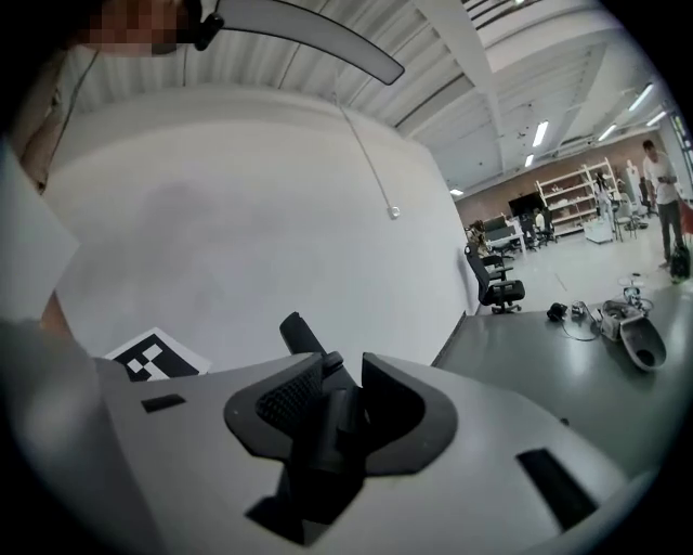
How far from the camera would you say the spot at <471, 151> is? Reply in plain English. The depth of the spot at <471, 151> is 101.3 inches.
camera distance: the spot at <270, 134> less than the spot at <421, 248>? True or false? true
What's the z-distance of the spot at <286, 278> from the camera? Reply in plain English. Along the camera's viewing axis, the spot at <286, 278> is 27.2 inches out.
Between the spot at <437, 330> and the spot at <371, 242>, which is further from where the shot was taken? Reply in plain English. Looking at the spot at <371, 242> and the spot at <437, 330>, the one further back is the spot at <437, 330>.
What's the 3D distance the spot at <286, 278> to the spot at <270, 134>? Reply in plain English. In the real scene, the spot at <286, 278> and the spot at <270, 134> are separated by 33.9 inches, point to point.
How far from the spot at <265, 175> is the spot at <471, 151>? Reply in plain English. The 3D distance between the spot at <471, 151> and the spot at <265, 175> comes to 172.9 inches.
